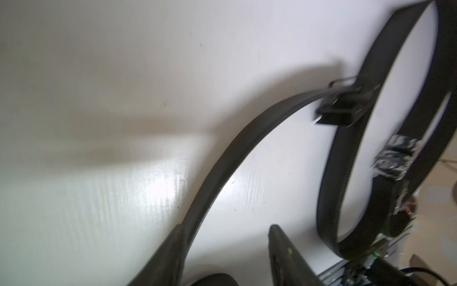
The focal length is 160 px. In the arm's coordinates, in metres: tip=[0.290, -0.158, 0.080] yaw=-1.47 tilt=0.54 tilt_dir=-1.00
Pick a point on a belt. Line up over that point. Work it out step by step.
Belt: pixel (407, 159)
Spot straight below the gripper: (195, 184)
Gap right in the image ≈ 0.362 m
Gap up in the image ≈ -0.020 m (measured parallel to the ground, though from here the point appears above the landing spot)
Image right, in the arm's axes = (cos(yaw), sin(yaw)) = (cos(-1.47), sin(-1.47)) = (0.101, -0.995)
Image up, in the arm's axes = (-sin(yaw), cos(yaw)) = (0.995, 0.101)
Move = gap right * image right + gap up * image up = 0.362 * (0.101, -0.995) + (-0.020) * (0.995, 0.101) = (0.017, -0.362) m
Target = tip + move = (0.290, -0.158) + (0.017, -0.362) = (0.307, -0.520) m
Length of the move = sqrt(0.017^2 + (-0.362)^2) = 0.362 m
Lined up to begin with (within 0.02 m)? 0.362 >= 0.02, so no
